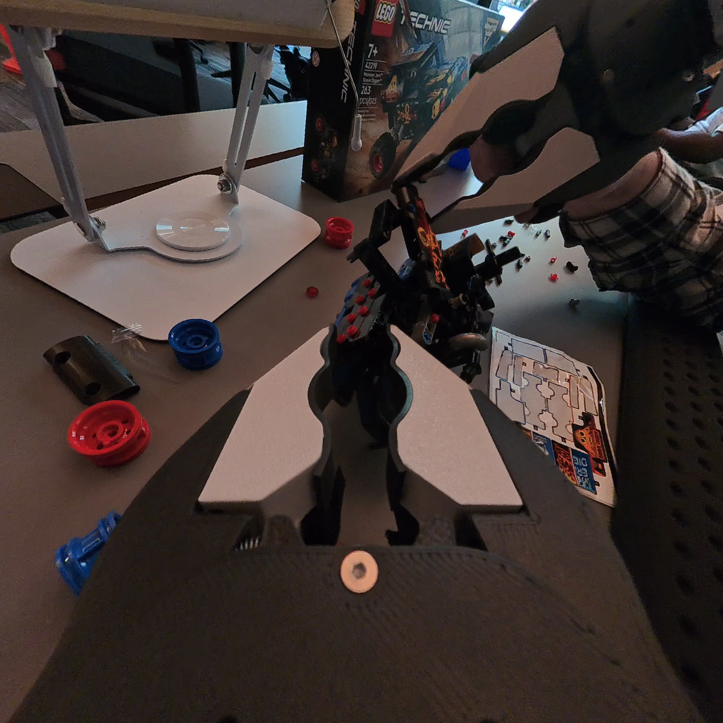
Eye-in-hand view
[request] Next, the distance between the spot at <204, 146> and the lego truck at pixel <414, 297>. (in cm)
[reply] 43.6
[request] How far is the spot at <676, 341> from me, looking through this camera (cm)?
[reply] 32.6
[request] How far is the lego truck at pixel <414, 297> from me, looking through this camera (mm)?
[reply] 154
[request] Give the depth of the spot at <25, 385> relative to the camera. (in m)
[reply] 0.181
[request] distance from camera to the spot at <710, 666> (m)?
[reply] 0.150
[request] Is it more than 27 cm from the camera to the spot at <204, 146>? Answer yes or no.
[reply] yes
